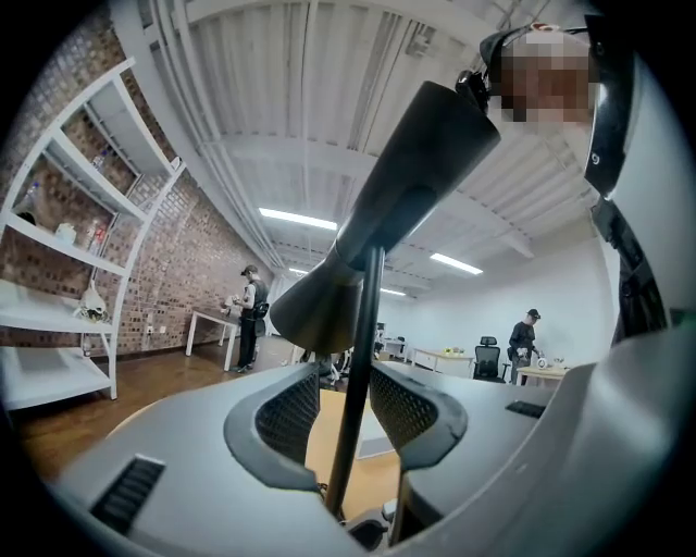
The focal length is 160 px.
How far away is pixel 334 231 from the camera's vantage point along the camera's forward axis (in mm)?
3327

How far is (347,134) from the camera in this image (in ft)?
4.877

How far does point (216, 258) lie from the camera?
2.497 m

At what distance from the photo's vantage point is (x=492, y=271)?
295.8 centimetres

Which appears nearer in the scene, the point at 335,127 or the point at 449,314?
the point at 335,127

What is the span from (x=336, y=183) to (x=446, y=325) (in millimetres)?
4306

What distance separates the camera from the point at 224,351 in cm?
248.5

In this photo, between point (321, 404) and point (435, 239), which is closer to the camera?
point (321, 404)

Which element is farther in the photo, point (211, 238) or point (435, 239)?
point (435, 239)

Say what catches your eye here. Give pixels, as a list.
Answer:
- thin black stem [362,348]
- shade [401,206]

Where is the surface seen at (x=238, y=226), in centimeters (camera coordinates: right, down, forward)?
(-213.8, -95.9, 286.9)

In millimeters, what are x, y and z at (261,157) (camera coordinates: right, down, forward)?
(-1003, -1401, 1577)

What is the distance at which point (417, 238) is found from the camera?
3.162 m

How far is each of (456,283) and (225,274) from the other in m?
5.531

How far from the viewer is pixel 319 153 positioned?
64.24 inches

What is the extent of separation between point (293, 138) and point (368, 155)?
3.041 ft

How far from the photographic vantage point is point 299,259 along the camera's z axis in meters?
4.735

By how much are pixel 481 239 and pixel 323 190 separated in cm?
303.2
